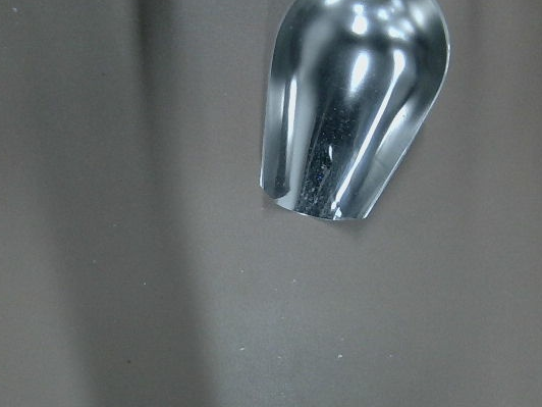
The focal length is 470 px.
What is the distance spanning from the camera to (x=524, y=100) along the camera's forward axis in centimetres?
30.3

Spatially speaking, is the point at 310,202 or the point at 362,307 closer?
the point at 310,202

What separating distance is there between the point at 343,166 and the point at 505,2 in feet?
0.472

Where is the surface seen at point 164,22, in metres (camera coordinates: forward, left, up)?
(0.293, 0.065, 0.111)

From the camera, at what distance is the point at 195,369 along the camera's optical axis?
0.325m

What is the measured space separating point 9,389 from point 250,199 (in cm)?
21.5

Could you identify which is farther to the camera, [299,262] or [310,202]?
[299,262]

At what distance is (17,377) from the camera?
12.73 inches

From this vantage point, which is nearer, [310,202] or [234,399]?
[310,202]

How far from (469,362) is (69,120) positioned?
31.4 centimetres

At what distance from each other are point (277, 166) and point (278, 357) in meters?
0.134

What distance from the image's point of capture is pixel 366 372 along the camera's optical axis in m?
0.328

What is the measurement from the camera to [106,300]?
0.317 metres

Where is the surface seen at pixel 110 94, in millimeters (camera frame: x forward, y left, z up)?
(298, 101, 68)

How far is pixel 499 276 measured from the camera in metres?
0.319

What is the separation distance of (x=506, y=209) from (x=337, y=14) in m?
0.168

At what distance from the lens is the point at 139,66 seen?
0.296 meters

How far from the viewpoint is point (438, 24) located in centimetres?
26.5

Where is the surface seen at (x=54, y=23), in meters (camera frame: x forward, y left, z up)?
(0.292, 0.133, 0.110)

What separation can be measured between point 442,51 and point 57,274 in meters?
0.278

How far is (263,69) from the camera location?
0.298m
